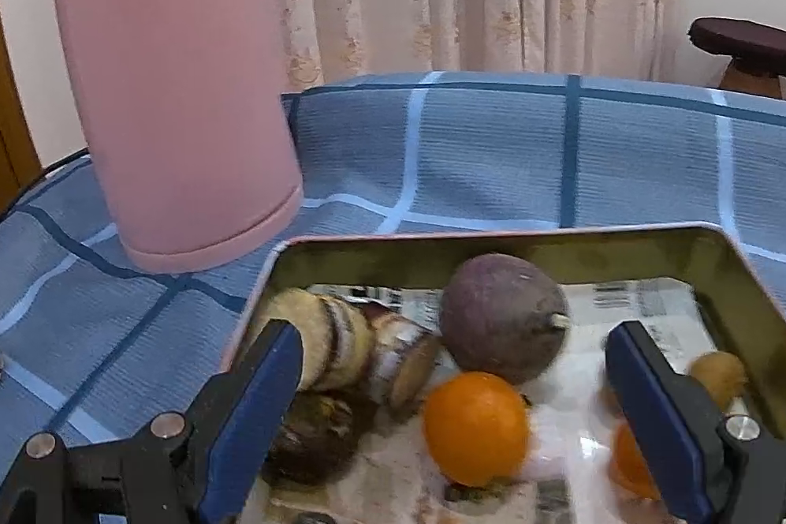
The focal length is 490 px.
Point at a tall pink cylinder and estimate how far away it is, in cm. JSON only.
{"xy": [169, 65], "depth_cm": 21.2}
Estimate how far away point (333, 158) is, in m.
0.35
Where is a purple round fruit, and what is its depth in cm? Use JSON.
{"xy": [500, 317], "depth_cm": 16.1}
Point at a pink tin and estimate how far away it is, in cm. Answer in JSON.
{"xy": [774, 326], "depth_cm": 15.0}
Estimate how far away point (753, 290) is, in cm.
16.8
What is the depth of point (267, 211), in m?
0.28
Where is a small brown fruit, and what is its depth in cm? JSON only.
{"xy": [717, 369], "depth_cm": 15.6}
